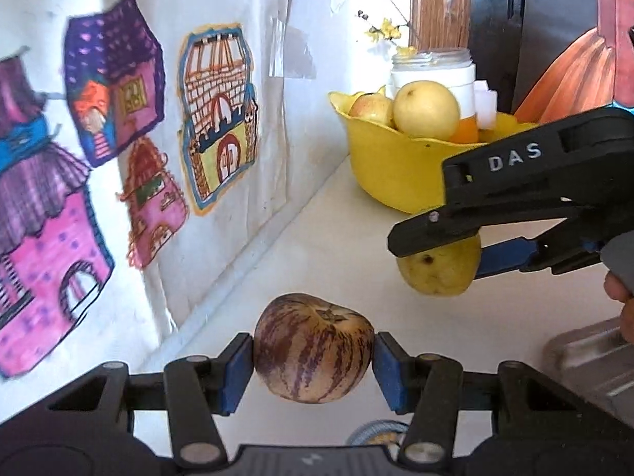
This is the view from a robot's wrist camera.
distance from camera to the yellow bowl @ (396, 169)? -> Maybe 32.6 cm.
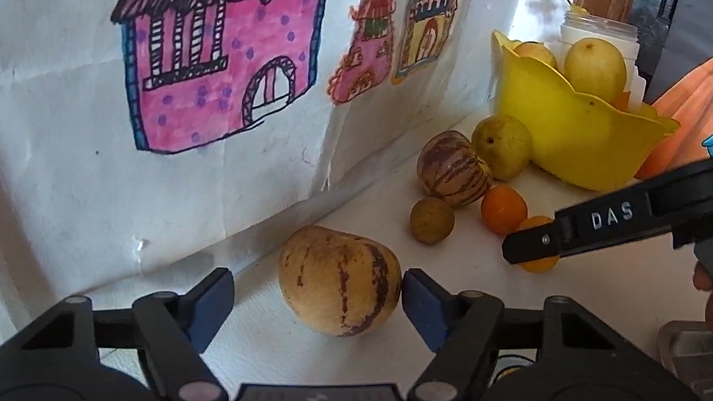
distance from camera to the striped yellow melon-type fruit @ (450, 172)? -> Maybe 24.5 cm.
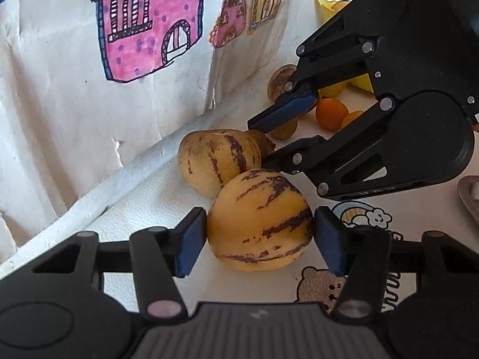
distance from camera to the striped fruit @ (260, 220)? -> Maybe 13.1 cm.
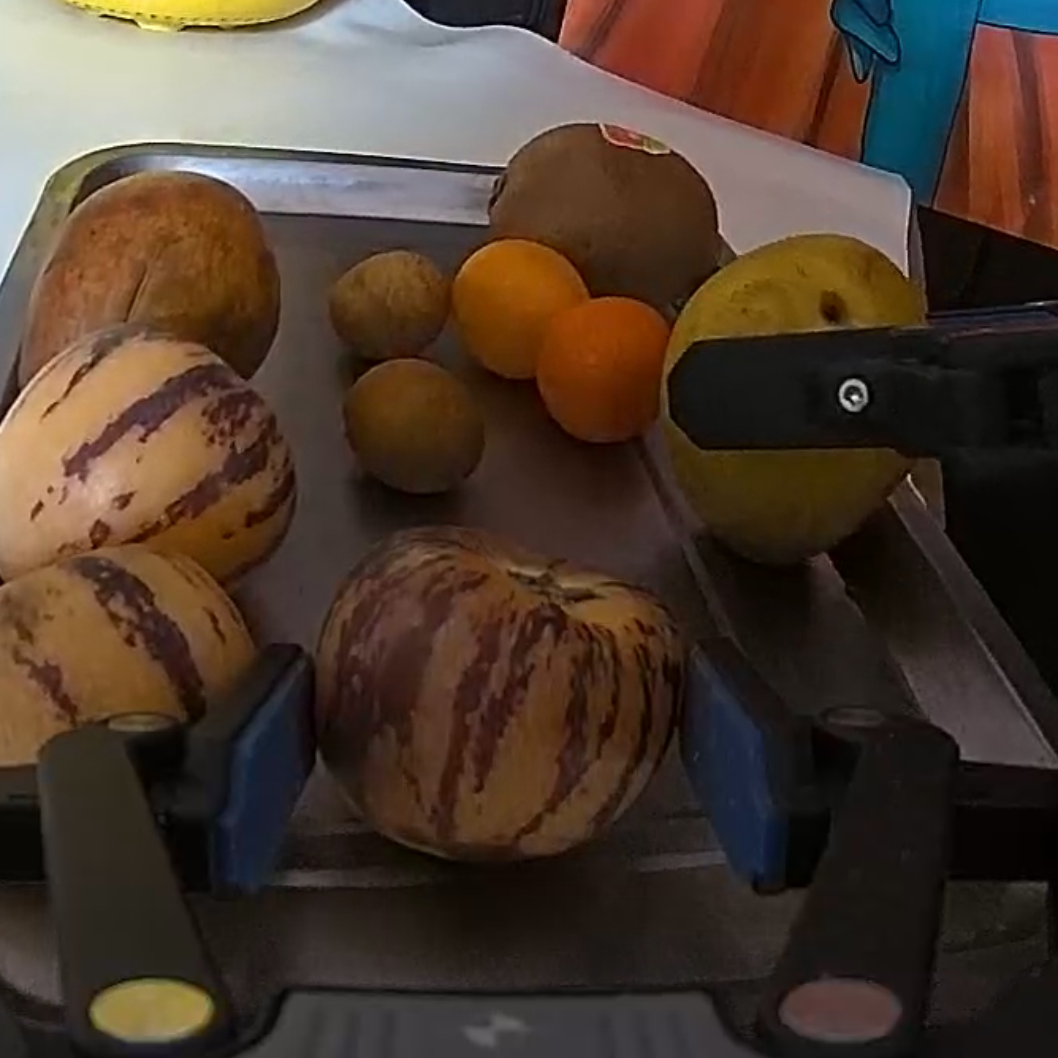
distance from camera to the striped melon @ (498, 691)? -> Maybe 12.6 cm.
